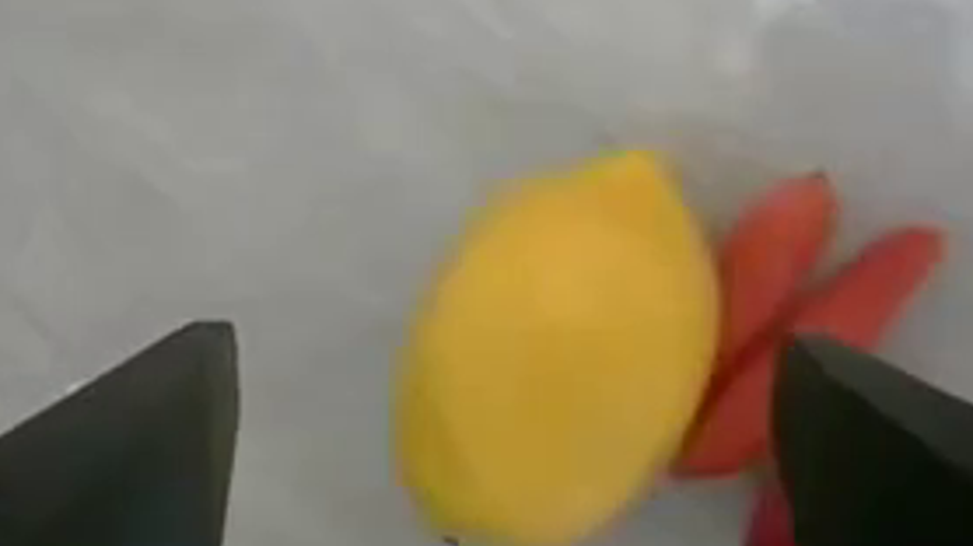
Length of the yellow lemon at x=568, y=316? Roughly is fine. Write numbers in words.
sixty-eight millimetres
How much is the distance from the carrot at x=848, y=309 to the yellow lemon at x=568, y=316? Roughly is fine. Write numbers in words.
fifty-five millimetres
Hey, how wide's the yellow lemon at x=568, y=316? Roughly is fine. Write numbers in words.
forty-five millimetres
